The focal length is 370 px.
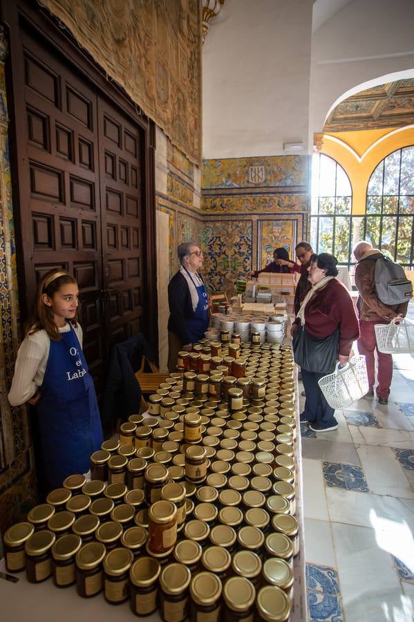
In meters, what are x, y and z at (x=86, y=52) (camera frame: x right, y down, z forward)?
(-0.96, -2.06, 2.93)

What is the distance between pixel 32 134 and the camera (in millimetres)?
2443

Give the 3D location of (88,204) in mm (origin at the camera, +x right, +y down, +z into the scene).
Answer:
(-1043, -937, 3232)

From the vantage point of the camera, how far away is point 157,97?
4551mm

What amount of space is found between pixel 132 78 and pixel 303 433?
4.06 meters

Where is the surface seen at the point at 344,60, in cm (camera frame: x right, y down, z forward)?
(300, -546, 803)

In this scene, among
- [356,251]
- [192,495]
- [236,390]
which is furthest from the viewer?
[356,251]

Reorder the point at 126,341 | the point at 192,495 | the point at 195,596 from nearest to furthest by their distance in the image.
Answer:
the point at 195,596
the point at 192,495
the point at 126,341

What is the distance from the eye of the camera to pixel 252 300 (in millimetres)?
5027

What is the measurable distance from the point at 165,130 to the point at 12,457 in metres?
4.30

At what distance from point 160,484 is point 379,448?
309 centimetres

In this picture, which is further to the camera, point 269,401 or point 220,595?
point 269,401

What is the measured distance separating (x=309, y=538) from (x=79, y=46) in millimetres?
3943

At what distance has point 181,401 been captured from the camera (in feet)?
7.09

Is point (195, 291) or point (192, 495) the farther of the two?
point (195, 291)

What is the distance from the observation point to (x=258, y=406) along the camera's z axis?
2080 mm

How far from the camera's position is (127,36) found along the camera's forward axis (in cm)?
348

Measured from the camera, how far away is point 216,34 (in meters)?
7.35

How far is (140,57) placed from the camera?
3.84 m

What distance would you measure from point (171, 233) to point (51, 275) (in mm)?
3698

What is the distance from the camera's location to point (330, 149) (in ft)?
56.9

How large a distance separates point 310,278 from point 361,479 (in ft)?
6.17
